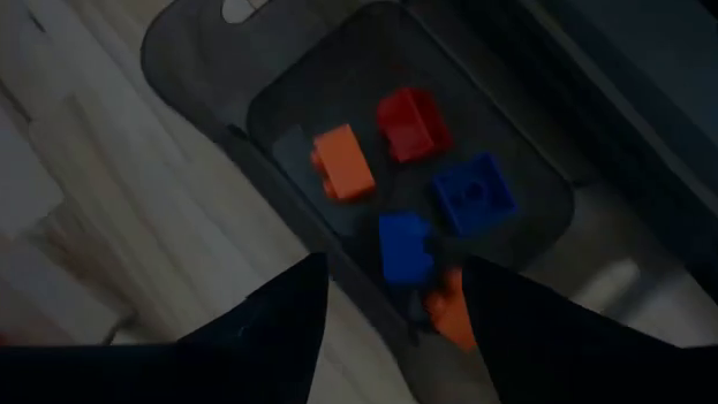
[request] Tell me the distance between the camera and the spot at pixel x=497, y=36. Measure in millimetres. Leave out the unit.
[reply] 211
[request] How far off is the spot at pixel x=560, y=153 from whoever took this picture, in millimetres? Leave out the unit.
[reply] 209
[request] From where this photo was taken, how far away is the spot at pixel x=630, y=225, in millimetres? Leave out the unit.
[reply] 206
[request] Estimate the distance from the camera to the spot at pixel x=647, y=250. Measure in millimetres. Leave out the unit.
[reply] 206
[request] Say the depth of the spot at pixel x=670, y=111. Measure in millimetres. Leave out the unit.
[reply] 197
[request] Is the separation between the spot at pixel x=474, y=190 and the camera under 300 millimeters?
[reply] Yes
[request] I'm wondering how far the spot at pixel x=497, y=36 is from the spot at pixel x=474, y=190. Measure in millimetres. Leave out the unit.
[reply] 93
